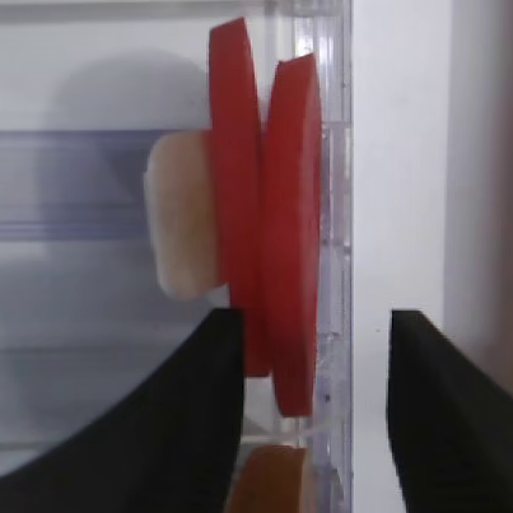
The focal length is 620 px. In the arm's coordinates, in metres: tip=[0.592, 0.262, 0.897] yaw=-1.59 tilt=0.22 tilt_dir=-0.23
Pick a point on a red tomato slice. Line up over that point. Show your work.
Red tomato slice: at (292, 158)
Going straight down, the gripper lands at: (319, 355)
Error right in the picture ≈ -0.005 m
Error up in the picture ≈ 0.038 m
Picture right, in the arm's axes = (cos(yaw), sin(yaw)) = (cos(-1.59), sin(-1.59)) = (-0.019, -1.000)
Picture up, in the arm's axes = (-sin(yaw), cos(yaw)) = (1.000, -0.019)
Move = error right × picture right + error up × picture up = -0.005 × (-0.019, -1.000) + 0.038 × (1.000, -0.019) = (0.038, 0.004) m
Goal = tip + move = (0.592, 0.262) + (0.038, 0.004) = (0.630, 0.266) m
Length of the move = √(0.038² + 0.004²) = 0.038 m
Lined up already (within 0.02 m)? 0.038 ≥ 0.02, so no
